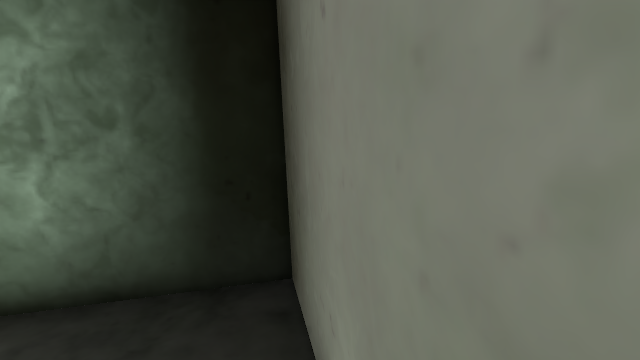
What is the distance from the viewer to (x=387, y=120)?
4.20 inches

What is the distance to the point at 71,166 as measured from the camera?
0.348m

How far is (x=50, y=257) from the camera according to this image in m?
0.362

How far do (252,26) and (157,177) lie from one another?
17.2 centimetres

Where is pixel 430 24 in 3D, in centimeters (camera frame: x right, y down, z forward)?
(2.3, -3.3, 7.9)

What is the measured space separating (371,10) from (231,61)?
272 millimetres

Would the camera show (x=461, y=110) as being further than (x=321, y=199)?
No

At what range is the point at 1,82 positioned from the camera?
0.323m

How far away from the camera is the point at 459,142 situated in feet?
0.236

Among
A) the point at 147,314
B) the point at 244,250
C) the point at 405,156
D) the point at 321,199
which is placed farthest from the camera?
the point at 244,250

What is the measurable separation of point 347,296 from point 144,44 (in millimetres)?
298

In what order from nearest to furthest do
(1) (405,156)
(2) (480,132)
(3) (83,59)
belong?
(2) (480,132) → (1) (405,156) → (3) (83,59)

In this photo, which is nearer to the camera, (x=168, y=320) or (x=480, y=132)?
(x=480, y=132)

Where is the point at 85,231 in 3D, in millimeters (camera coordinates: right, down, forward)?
(-227, 50, 363)

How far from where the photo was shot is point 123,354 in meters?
0.302

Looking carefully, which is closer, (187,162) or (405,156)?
(405,156)

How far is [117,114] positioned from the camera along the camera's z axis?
1.139ft

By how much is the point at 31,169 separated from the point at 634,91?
16.68 inches

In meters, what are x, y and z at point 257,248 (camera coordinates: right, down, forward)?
(-0.067, 0.073, 0.402)

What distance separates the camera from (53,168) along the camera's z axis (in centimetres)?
34.6

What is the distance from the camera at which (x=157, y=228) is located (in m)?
0.376

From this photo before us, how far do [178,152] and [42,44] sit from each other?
5.59 inches

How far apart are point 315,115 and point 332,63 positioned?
5.0 centimetres
